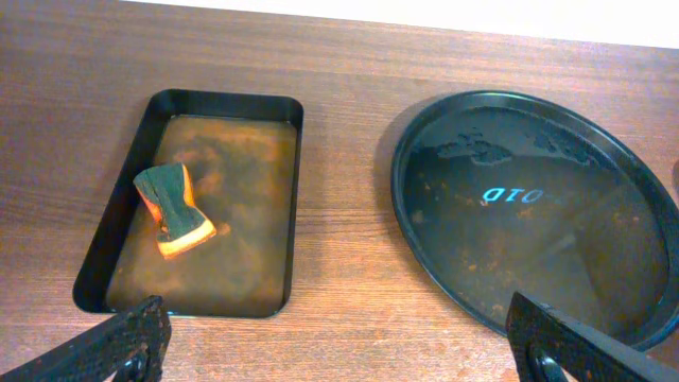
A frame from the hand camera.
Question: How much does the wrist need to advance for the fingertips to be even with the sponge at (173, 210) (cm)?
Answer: About 23.1 centimetres.

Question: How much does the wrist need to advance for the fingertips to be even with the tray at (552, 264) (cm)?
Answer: About 24.7 centimetres.

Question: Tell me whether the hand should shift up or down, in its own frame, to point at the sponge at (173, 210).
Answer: It's down in the gripper's frame.

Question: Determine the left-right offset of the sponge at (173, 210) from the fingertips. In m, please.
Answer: Close to 0.168 metres to the left.

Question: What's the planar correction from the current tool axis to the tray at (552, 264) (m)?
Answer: Shift 0.244 metres to the right and 0.177 metres down.

